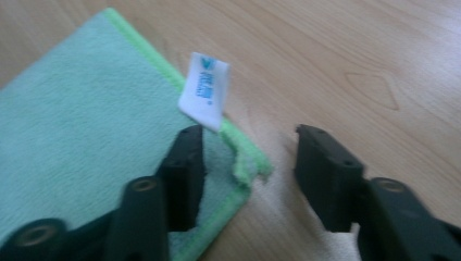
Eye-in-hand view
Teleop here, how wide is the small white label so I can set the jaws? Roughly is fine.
18mm.
